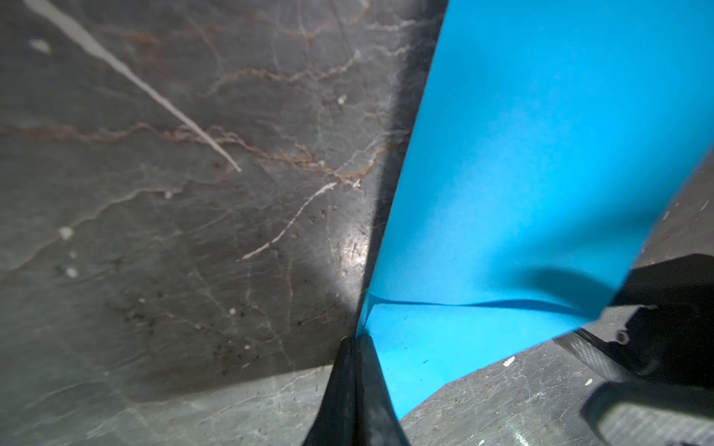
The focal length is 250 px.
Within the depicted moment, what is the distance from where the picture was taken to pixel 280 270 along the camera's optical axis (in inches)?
2.96

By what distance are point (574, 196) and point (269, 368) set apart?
114 millimetres

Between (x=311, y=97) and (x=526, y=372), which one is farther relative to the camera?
(x=526, y=372)

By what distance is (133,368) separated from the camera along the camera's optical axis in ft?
0.236

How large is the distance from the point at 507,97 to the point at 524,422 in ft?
0.711

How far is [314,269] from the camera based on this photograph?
79 millimetres

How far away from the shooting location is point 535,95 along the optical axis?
2.61 inches

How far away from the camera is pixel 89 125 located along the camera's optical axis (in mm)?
51

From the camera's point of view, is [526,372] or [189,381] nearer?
[189,381]

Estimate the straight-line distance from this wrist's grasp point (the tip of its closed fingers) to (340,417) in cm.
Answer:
3.1

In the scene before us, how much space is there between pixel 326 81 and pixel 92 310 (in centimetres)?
8.0

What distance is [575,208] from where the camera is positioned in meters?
0.080

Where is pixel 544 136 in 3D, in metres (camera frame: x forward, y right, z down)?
(0.070, 0.053, -0.020)

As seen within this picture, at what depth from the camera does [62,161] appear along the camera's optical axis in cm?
5.1

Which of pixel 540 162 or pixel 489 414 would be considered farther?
pixel 489 414

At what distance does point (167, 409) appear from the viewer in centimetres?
8.1

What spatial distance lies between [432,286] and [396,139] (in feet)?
0.169

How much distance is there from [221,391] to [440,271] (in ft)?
0.277

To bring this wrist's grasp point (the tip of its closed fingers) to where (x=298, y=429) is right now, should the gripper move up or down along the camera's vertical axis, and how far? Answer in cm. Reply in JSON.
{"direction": "down", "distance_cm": 3.4}

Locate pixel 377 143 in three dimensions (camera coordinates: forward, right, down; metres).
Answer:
(0.070, 0.006, -0.018)

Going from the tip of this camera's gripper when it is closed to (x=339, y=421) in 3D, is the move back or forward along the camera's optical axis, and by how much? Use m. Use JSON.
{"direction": "back", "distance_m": 0.032}

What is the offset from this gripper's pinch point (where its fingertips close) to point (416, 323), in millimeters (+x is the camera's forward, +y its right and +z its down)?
(3, 24, -11)

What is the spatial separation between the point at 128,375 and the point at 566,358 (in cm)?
22.4

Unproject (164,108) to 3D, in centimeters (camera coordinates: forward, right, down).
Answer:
(5.3, -4.1, -2.1)

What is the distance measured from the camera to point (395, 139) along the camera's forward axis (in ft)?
0.233
